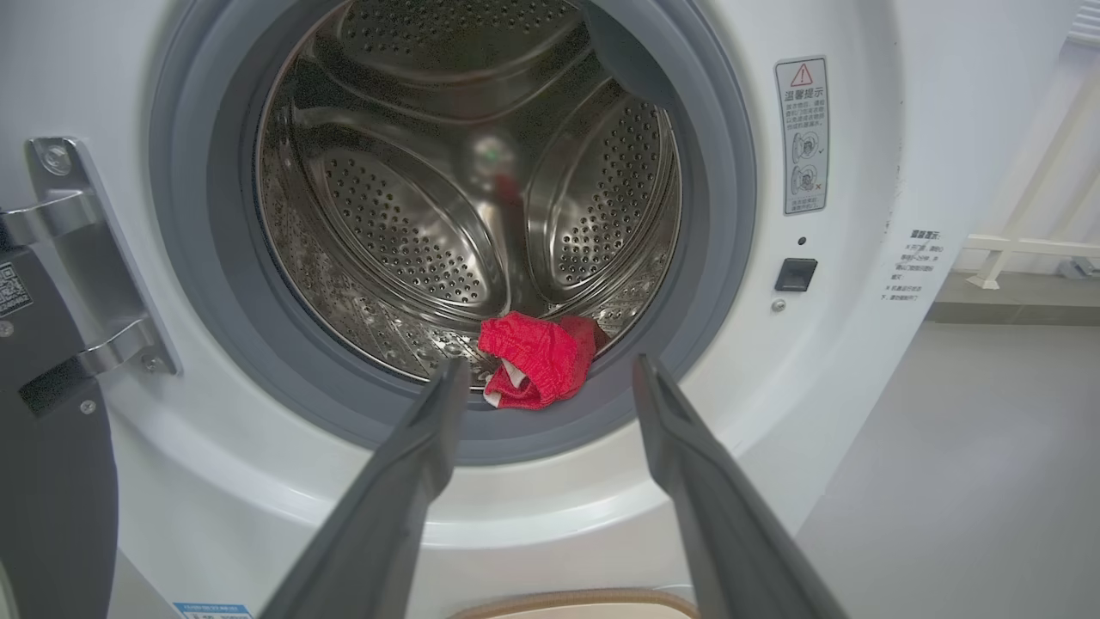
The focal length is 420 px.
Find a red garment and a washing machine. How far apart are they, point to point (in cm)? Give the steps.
Red garment: at (547, 349), depth ≈ 33.0 cm
Washing machine: at (380, 170), depth ≈ 49.7 cm
Difference in the image plane ≈ 28.0 cm
Depth difference = 49.7 − 33.0 = 16.7 cm
Straight-line distance = √(difference in the image plane² + depth difference²) = √(28.0² + 16.7²) = 32.6 cm
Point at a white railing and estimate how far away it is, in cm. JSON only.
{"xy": [1010, 243], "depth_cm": 125.7}
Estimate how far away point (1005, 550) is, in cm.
56.5
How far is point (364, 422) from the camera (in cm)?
28.9
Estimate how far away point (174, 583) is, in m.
0.333
